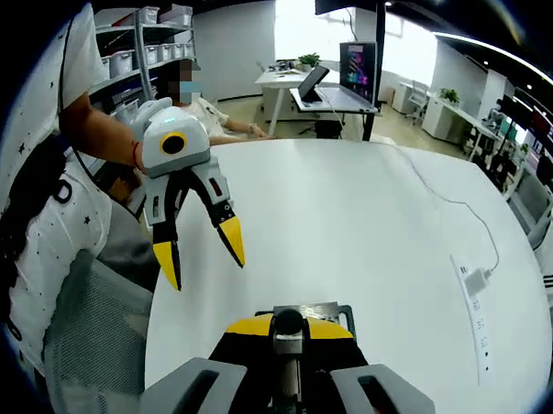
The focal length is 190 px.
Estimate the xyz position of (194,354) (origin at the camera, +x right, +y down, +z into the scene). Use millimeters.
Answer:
(-116, 200, 194)

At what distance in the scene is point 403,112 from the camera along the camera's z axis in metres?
2.840

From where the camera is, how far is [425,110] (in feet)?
7.873

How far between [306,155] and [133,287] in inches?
19.50

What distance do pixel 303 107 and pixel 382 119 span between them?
291.1 centimetres

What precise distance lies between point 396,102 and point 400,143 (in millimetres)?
1759

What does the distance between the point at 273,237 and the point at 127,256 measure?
270mm

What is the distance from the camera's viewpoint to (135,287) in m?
0.239

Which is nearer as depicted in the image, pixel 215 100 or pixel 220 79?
pixel 220 79

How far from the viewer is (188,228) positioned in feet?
1.159

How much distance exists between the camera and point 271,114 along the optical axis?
8.136 feet

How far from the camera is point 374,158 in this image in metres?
0.498

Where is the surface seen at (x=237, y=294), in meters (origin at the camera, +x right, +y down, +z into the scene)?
(-0.059, 0.127, 0.261)

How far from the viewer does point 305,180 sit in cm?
43.2

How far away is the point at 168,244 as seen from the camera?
0.555 feet

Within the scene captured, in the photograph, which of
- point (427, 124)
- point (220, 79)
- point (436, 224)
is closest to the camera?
point (436, 224)

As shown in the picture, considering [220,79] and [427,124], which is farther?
[220,79]

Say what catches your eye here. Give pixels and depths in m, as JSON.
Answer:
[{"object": "dark rubber stopper", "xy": [287, 323], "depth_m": 0.109}]
